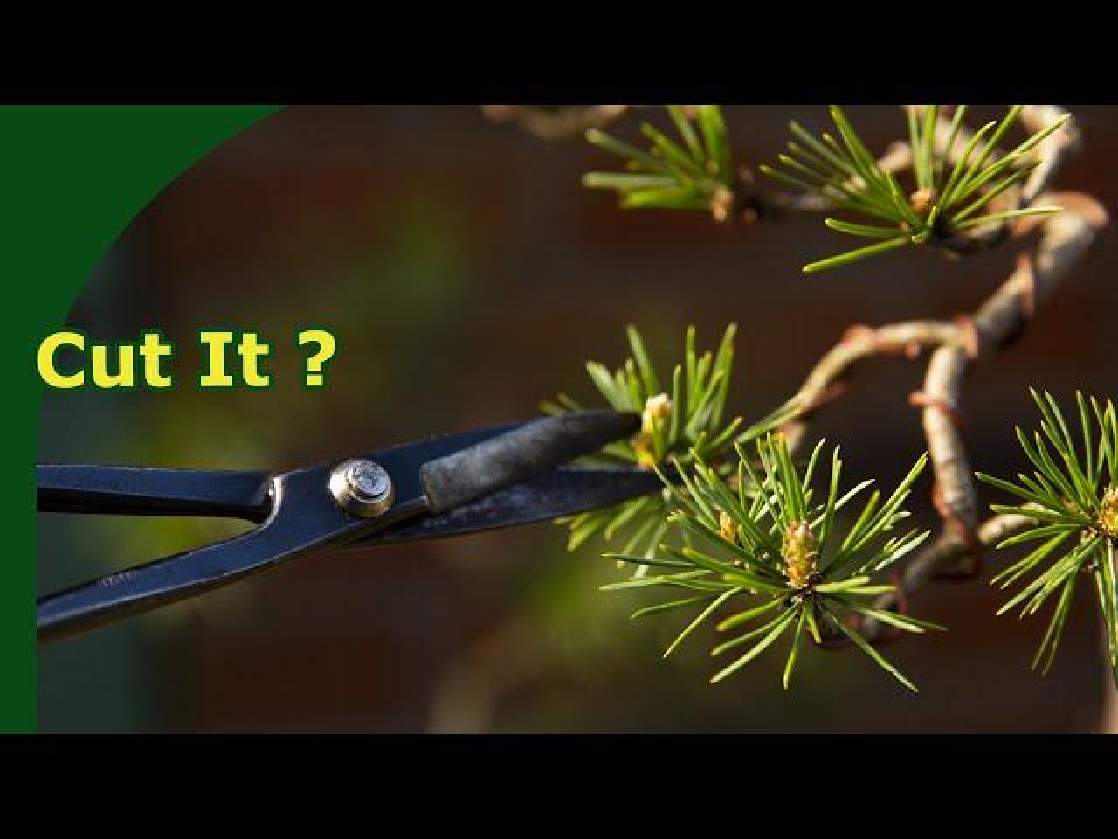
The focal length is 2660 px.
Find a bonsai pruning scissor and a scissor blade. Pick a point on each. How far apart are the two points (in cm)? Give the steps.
Bonsai pruning scissor: at (336, 506), depth ~ 43.3 cm
Scissor blade: at (528, 502), depth ~ 44.3 cm
Offset across the image ~ 3.1 cm
Depth offset = 44.3 - 43.3 = 1.0 cm
Distance = sqrt(offset across the image**2 + depth offset**2) = sqrt(3.1**2 + 1.0**2) = 3.3 cm
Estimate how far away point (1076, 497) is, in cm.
39.2
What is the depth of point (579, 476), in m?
0.444
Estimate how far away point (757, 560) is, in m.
0.384
